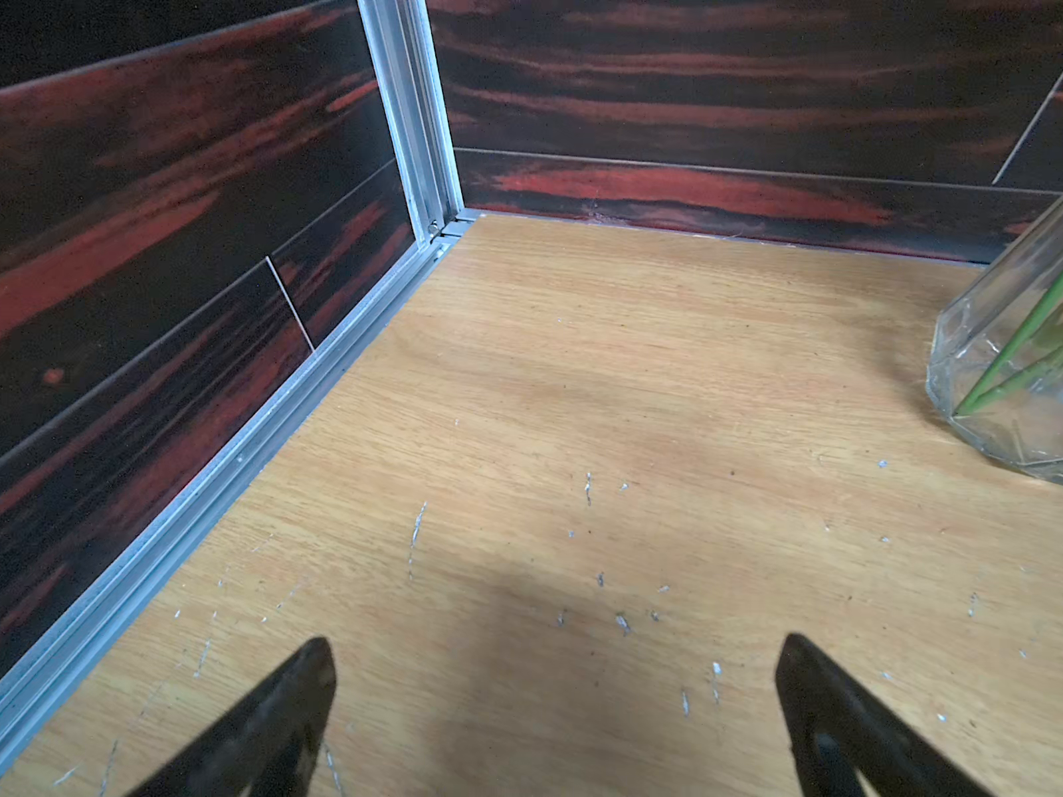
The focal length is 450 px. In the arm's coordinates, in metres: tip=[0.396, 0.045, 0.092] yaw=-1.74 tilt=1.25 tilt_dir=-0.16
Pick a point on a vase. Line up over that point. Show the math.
Vase: at (1047, 374)
Spot straight below the gripper: (555, 743)
Offset right in the picture ≈ 0.219 m
Offset up in the picture ≈ 0.114 m
Picture right, in the arm's axes = (cos(yaw), sin(yaw)) = (cos(-1.74), sin(-1.74)) = (-0.168, -0.986)
Picture up, in the arm's axes = (-sin(yaw), cos(yaw)) = (0.986, -0.168)
Move = offset right × picture right + offset up × picture up = 0.219 × (-0.168, -0.986) + 0.114 × (0.986, -0.168) = (0.076, -0.235) m
New position = tip + move = (0.396, 0.045) + (0.076, -0.235) = (0.472, -0.190) m
Length of the move = √(0.076² + (-0.235)²) = 0.247 m
Lined up before moving (within 0.02 m)? 0.247 ≥ 0.02, so no
